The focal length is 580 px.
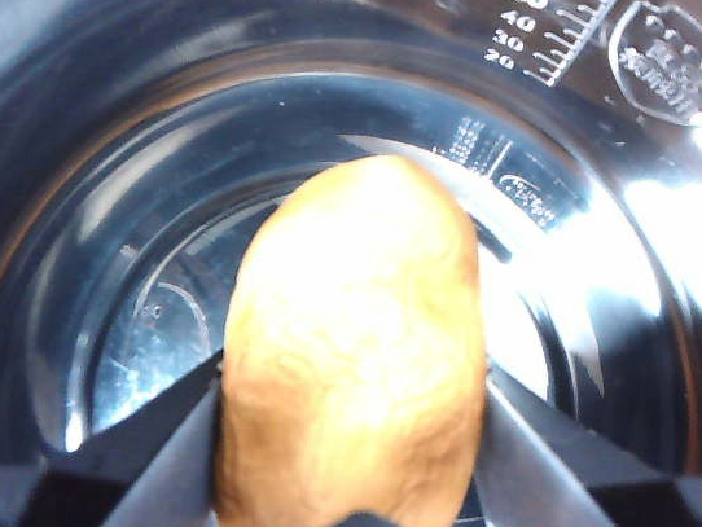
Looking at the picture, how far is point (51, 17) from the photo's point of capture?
0.356ft

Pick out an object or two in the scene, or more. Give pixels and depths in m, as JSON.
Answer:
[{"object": "potato", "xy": [352, 376], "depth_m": 0.090}]

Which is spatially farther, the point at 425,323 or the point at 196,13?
the point at 196,13

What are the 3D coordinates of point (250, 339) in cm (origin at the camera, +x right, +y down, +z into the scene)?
(-1.6, 1.2, 9.6)

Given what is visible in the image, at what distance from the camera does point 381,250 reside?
98 mm

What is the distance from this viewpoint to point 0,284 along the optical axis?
14.4cm

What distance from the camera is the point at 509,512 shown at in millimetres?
109

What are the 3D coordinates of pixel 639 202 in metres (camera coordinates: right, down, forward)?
(0.067, -0.014, 0.136)

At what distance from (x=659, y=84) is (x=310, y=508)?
100 millimetres

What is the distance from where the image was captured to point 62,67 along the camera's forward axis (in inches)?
4.66

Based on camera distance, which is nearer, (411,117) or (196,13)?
(196,13)

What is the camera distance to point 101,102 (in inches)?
5.17

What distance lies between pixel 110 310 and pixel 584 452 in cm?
13.3

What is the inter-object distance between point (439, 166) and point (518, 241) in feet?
0.105

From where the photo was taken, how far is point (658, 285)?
14.0 cm

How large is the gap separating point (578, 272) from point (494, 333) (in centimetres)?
3.0

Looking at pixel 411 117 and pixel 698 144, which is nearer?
pixel 698 144

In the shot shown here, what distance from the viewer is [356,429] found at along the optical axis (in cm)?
8.7
